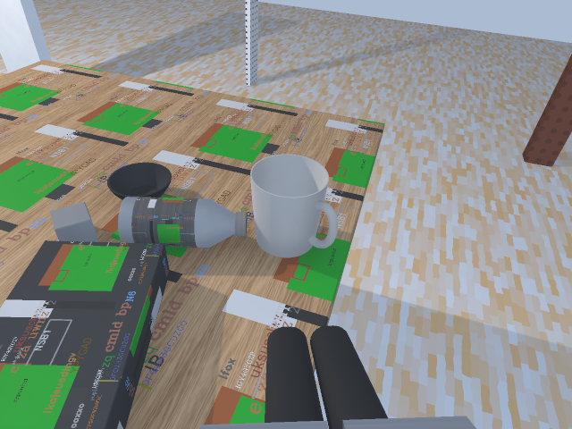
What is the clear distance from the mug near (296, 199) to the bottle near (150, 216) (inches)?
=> 0.3
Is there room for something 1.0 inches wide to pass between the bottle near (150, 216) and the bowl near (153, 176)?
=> no
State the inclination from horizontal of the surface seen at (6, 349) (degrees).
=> 0
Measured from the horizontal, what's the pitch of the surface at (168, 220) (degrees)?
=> 45
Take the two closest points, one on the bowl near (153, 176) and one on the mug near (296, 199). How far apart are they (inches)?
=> 5.1
